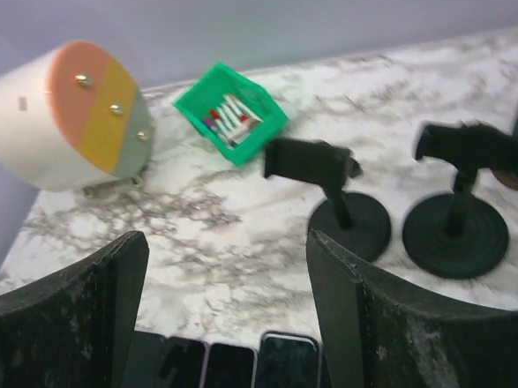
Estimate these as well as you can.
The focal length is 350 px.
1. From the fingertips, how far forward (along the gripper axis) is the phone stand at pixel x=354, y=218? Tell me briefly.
7.6 inches forward.
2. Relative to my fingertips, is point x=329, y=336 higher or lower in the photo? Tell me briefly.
In the photo, point x=329, y=336 appears lower than the fingertips.
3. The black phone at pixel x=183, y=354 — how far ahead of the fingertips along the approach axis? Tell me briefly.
Around 2.2 inches to go.
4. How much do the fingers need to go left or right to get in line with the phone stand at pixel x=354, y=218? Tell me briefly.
Approximately 6.4 inches right.
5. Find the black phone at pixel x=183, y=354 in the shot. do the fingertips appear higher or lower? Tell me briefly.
In the shot, the fingertips appear higher than the black phone at pixel x=183, y=354.
